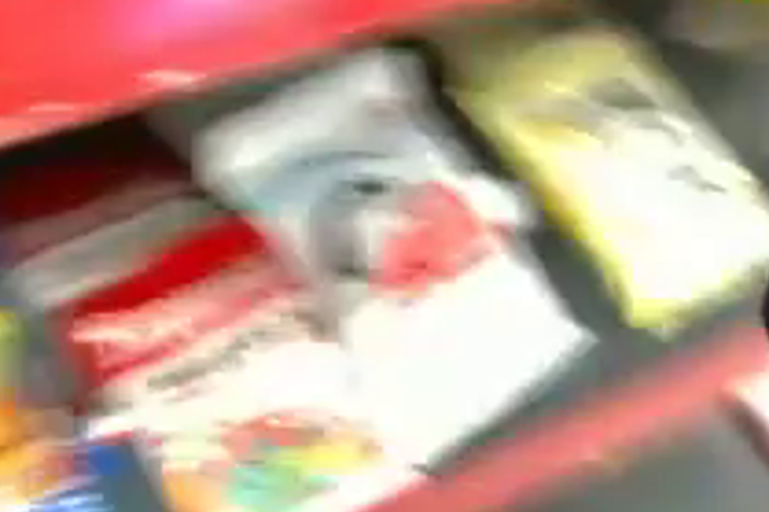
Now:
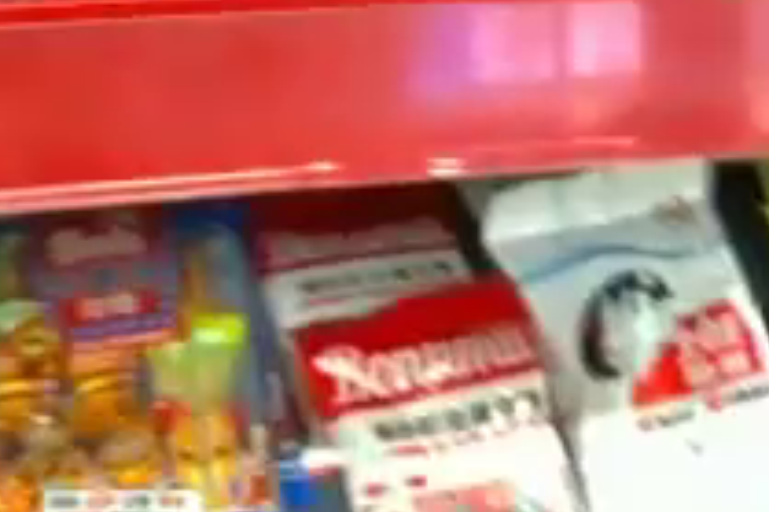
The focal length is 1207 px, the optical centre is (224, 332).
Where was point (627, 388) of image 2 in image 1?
[370, 283]
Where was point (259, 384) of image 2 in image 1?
[31, 371]
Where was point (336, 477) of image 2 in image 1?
[125, 439]
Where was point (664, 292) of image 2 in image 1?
[378, 186]
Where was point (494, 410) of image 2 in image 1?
[259, 337]
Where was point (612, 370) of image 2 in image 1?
[353, 270]
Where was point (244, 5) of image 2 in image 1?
out of view
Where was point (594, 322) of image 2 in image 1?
[325, 230]
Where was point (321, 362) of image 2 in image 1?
[83, 334]
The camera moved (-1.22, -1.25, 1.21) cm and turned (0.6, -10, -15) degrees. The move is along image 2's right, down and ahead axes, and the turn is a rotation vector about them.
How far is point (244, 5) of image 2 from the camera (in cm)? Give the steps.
Same point in image 1: out of view, so can't triangulate
Depth ≈ 21.2 cm
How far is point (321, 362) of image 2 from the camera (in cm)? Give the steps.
Same point in image 1: (83, 334)
Lens distortion: small
Corrected for the turn = (83, 334) rotated by (-0.6, 10, 15) degrees = (295, 338)
Parallax in x = 295 - 321 = -26 px
Pixels from centre = 295 - 224 = 71 px
Depth = (focal length · move right - pixels from centre · move ahead) / parallax = (1207 · (-1.22) - 71 · 1.21) / (-26) = (-1472.54 - 85.91) / (-26) = -1558.45 / (-26) = 59.9 cm
